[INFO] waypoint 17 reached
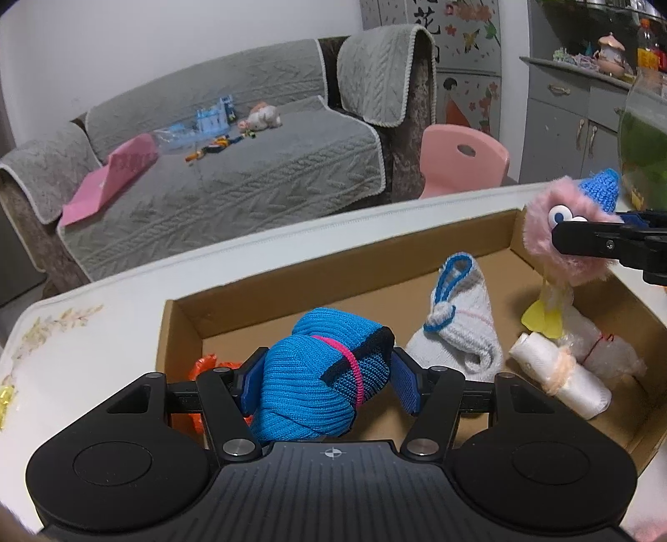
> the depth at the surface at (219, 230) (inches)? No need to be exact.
37
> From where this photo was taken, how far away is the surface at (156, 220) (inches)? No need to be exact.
34
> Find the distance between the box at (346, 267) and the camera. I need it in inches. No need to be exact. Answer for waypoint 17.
9
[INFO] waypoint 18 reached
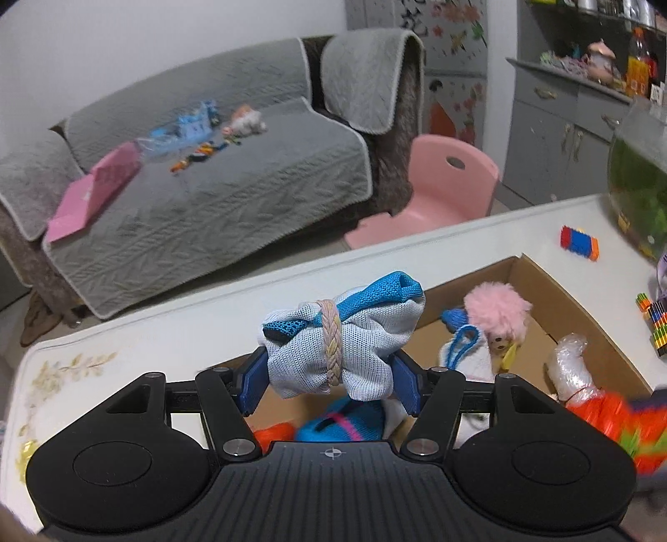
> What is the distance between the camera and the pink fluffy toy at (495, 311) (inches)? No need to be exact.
9
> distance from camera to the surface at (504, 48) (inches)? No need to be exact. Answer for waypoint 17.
36
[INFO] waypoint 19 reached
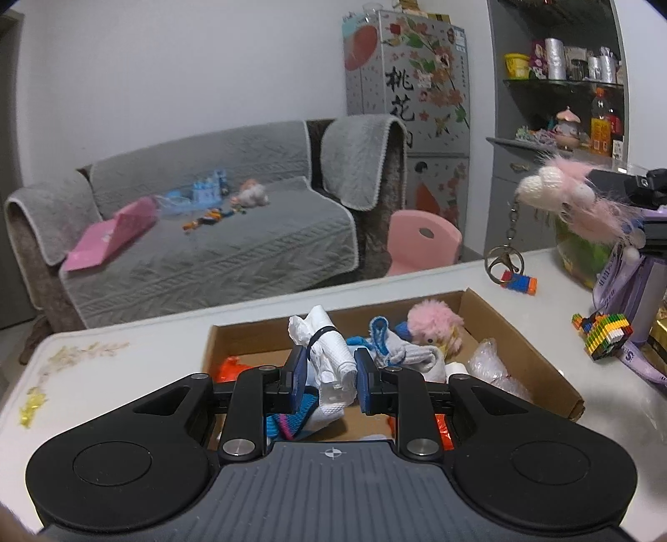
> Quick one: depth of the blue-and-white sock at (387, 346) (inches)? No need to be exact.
12
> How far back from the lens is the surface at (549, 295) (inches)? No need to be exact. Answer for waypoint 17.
7
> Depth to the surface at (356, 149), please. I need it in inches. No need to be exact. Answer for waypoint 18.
36
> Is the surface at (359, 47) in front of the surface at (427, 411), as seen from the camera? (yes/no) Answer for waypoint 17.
no
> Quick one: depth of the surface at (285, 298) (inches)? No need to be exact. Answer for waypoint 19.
19
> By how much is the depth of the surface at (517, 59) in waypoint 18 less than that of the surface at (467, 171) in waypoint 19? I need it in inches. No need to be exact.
22
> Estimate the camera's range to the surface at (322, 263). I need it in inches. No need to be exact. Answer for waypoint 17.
9
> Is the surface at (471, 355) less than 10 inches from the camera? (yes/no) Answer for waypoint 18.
yes
